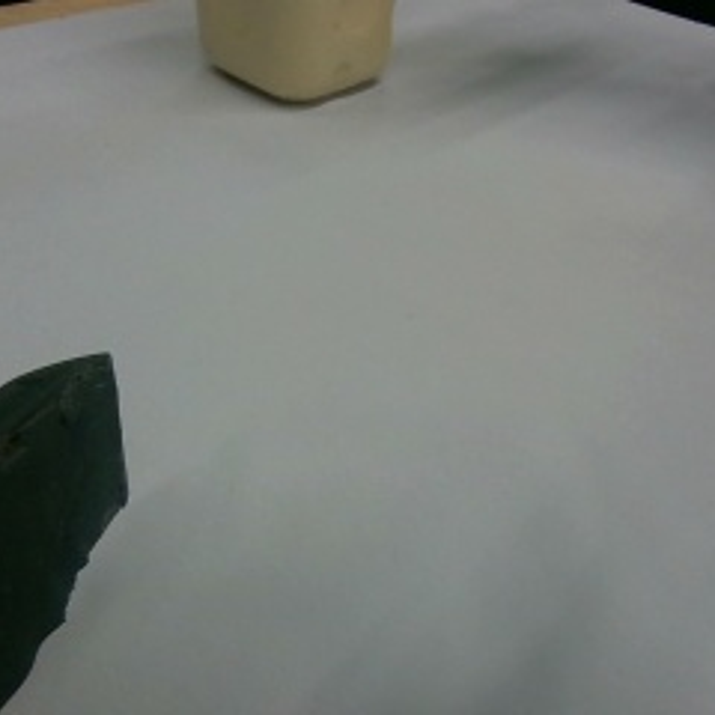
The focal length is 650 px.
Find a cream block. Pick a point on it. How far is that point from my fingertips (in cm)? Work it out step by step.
Where the fingertips would meet: at (436, 401), depth ≈ 11.4 cm
Cream block: at (305, 49), depth ≈ 30.9 cm
Forward = object depth − fingertip depth = 30.9 − 11.4 = 19.5 cm
Right of the fingertips ≈ -4.6 cm
Down from the fingertips ≈ -15.6 cm
Distance = √(forward² + right² + down²) = √(19.5² + (-4.6)² + (-15.6)²) = 25.4 cm
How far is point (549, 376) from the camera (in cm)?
21.1
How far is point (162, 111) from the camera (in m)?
0.315
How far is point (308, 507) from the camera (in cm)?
16.7
